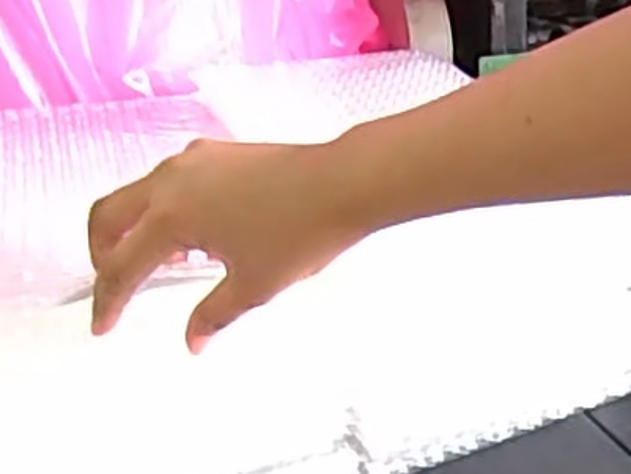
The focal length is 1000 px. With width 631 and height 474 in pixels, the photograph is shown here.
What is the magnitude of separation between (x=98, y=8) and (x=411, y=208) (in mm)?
399

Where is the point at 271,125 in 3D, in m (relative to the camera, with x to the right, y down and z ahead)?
(-0.028, -0.074, 0.670)

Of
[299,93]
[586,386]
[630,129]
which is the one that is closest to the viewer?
[630,129]

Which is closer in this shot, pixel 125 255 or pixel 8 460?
pixel 125 255

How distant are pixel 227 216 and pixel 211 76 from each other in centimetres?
29.9

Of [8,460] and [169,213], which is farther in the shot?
[8,460]

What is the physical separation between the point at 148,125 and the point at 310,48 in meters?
0.244

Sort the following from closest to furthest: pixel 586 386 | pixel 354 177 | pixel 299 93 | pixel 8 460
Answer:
pixel 354 177 → pixel 8 460 → pixel 586 386 → pixel 299 93

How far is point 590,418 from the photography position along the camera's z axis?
57.6 centimetres

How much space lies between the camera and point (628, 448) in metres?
0.549

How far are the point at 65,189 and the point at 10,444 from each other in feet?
0.621

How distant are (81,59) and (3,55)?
5.0 centimetres

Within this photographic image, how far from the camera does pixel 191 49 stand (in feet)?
2.543

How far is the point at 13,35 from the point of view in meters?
0.715

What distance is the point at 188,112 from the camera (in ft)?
2.323

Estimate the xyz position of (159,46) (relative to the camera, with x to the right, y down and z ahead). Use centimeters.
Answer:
(-11.3, -14.1, 75.9)

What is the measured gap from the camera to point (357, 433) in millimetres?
535

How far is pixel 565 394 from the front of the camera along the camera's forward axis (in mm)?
576

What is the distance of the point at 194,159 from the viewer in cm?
44.1

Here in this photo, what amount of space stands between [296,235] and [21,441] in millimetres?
164

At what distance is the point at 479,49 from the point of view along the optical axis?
0.990m

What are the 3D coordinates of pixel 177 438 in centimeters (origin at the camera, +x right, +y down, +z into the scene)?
(-6.6, 9.8, 50.1)

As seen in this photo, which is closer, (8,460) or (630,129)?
(630,129)
